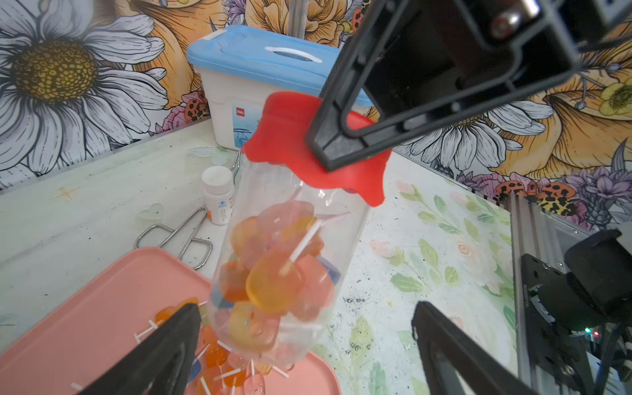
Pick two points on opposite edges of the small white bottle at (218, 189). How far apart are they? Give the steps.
Physical size ≈ 8.8 cm
Edges: (215, 165), (223, 224)
Size in pixels = √((223 - 215)² + (224 - 165)²) = 60 px
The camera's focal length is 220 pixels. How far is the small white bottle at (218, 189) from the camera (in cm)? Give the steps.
Distance from the camera = focal length × physical size / size in pixels = 220 × 8.8 / 60 = 32.3 cm
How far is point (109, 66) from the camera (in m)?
0.394
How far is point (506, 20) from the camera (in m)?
0.064
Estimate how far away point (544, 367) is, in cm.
29.2
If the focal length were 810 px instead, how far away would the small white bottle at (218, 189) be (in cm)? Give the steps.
Distance from the camera = focal length × physical size / size in pixels = 810 × 8.8 / 60 = 118.8 cm
